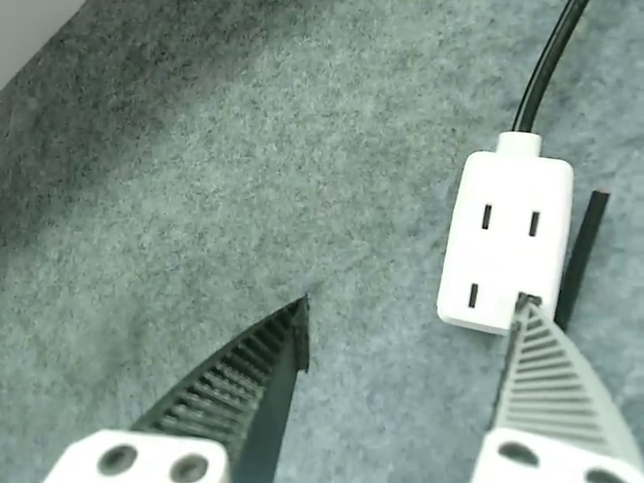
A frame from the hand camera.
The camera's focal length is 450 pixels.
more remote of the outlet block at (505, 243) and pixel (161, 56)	pixel (161, 56)
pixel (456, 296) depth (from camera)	4.9 inches
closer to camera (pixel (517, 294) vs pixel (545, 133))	pixel (517, 294)
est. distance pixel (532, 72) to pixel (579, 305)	2.9 inches
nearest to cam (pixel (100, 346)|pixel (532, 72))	pixel (532, 72)
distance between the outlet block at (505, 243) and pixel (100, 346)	6.7 inches
